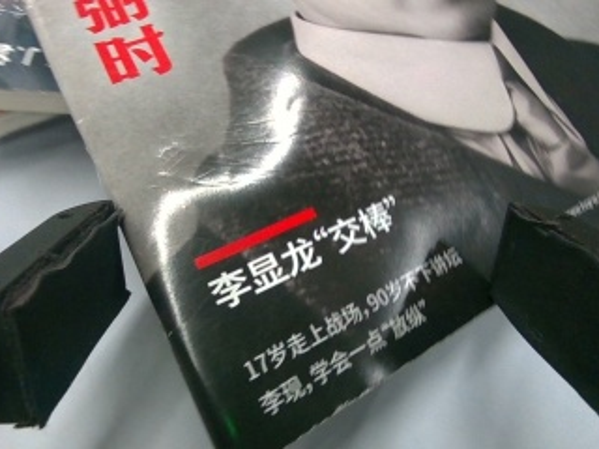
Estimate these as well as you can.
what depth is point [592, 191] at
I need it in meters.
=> The camera is 0.114 meters from point [592, 191].
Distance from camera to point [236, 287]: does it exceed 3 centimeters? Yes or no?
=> yes
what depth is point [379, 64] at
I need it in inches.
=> Approximately 4.5 inches.
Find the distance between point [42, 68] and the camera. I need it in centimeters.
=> It's 10.6 centimeters away.
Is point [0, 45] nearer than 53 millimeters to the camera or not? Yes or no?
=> no
